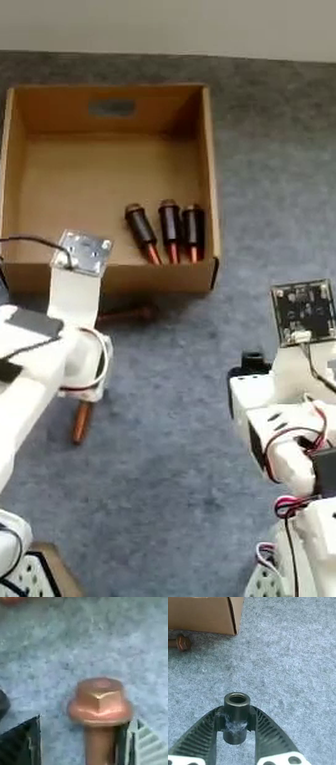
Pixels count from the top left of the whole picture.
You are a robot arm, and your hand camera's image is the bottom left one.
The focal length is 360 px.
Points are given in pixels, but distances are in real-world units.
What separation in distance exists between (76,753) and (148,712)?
2.8cm

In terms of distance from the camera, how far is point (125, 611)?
112mm

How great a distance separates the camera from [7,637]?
11.2 cm

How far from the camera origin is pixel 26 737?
0.11 m

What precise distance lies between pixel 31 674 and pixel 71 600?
27mm

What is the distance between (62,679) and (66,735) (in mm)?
19

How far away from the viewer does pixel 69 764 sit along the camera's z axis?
125mm

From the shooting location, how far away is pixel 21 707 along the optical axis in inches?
4.67

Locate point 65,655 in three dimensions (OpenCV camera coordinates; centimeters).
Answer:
(-0.6, -0.8, 11.5)

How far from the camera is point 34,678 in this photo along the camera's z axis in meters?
0.12

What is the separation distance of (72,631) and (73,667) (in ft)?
0.04

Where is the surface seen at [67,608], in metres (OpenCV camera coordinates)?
(-0.005, -0.022, 0.111)

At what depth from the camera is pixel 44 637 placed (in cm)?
11.3

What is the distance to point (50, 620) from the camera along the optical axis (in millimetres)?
112

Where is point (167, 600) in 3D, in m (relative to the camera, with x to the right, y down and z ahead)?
(0.025, -0.024, 0.112)

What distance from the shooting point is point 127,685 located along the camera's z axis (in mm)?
118
